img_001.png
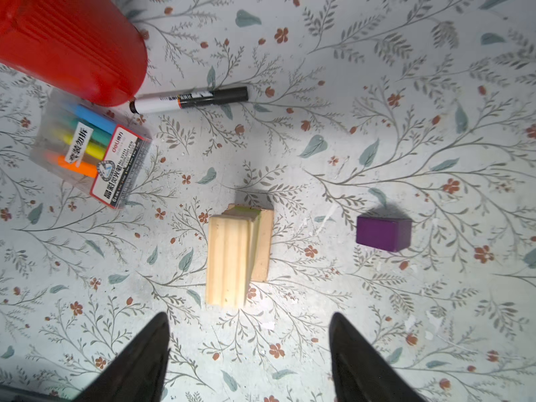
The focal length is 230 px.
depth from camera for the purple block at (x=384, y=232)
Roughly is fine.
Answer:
246 millimetres
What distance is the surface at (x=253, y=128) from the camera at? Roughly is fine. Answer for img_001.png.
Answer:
268 millimetres
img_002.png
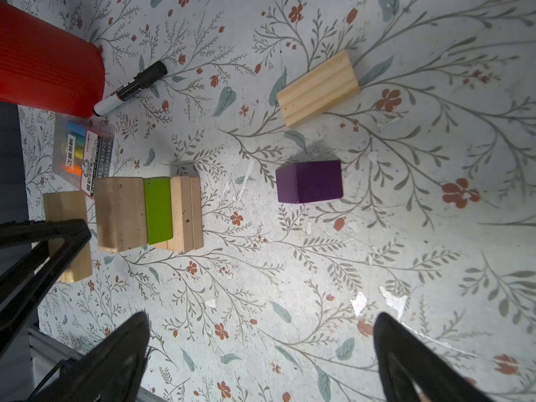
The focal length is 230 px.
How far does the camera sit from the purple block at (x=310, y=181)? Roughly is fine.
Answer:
175 millimetres
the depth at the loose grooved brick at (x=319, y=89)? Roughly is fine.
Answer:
174 millimetres
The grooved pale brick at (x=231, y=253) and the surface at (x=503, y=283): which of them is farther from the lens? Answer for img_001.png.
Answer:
the surface at (x=503, y=283)
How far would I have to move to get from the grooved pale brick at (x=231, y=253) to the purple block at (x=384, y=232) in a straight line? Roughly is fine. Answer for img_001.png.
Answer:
170 millimetres
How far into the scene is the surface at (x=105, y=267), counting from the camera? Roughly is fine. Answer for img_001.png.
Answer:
291 millimetres
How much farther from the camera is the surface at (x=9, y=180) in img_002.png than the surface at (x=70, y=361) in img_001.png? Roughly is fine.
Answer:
210 millimetres
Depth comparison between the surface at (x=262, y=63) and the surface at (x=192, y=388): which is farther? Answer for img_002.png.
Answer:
the surface at (x=192, y=388)
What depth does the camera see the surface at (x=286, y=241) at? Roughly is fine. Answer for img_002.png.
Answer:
212 millimetres
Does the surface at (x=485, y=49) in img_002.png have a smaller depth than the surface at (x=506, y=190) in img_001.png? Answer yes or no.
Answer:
yes
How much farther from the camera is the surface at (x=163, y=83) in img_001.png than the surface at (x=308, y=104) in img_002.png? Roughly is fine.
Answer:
92 millimetres
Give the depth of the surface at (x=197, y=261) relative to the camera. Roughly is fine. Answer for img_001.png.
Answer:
283 millimetres
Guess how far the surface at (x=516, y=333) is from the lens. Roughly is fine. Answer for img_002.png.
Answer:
146 millimetres
